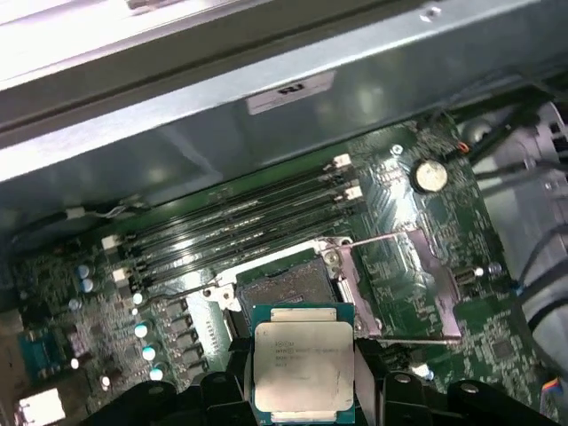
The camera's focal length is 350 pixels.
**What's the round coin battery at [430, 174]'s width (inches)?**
1.0

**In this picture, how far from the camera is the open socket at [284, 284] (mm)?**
224

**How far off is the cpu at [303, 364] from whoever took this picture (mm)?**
150

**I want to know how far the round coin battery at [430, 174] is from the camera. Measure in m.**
0.225

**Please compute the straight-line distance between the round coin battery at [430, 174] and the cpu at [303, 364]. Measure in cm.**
14.6

